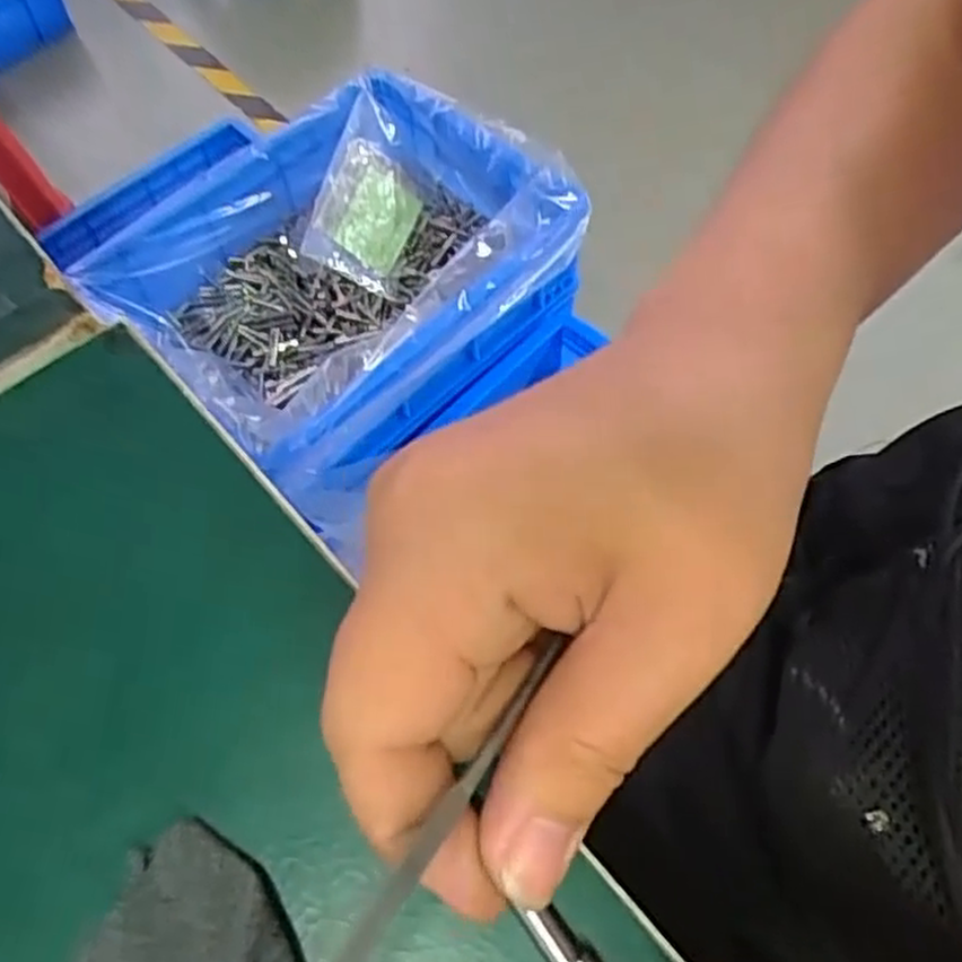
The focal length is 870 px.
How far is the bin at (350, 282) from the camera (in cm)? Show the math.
Edge pixels: (179, 376), (541, 147)
True size ~ 41.4 cm
Size in the image = sqrt((541 - 179)**2 + (376 - 147)**2) = 428 px
Depth = focal length * true size / size in the image = 870 * 41.4 / 428 = 84.2 cm
